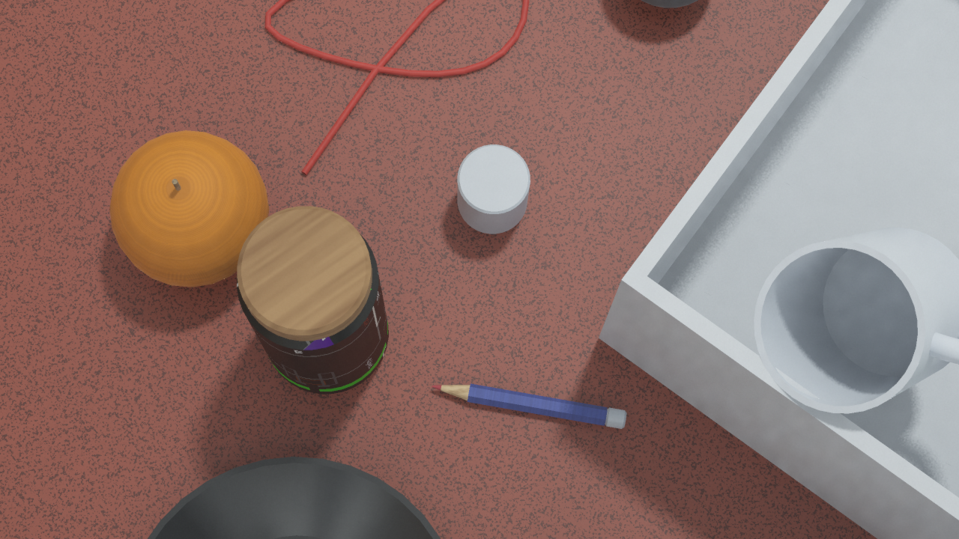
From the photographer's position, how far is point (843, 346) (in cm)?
78.2

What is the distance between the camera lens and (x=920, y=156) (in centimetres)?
85.2

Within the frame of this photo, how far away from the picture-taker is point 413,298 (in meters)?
0.83

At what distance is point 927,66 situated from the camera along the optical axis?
2.835ft

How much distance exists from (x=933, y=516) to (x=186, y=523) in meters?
0.34

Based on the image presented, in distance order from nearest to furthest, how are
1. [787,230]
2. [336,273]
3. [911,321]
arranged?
[336,273] < [911,321] < [787,230]

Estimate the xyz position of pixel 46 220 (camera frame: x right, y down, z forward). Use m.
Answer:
(-0.216, -0.024, 0.841)

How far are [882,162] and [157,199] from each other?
1.182 feet

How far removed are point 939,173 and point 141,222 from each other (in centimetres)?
39.5

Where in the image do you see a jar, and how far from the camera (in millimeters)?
(314, 299), 696 millimeters

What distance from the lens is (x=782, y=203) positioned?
0.84 metres

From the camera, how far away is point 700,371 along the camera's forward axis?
0.76 meters

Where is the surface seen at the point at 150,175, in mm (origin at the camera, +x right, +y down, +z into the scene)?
(-152, -43, 778)

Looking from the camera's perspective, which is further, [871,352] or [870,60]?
[870,60]

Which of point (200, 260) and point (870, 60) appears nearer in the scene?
point (200, 260)

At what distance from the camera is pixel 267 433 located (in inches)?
32.15

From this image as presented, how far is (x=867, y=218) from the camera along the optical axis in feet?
2.77

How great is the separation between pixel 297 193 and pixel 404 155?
57 mm

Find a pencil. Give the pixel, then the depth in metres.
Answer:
[537, 404], 0.813 metres
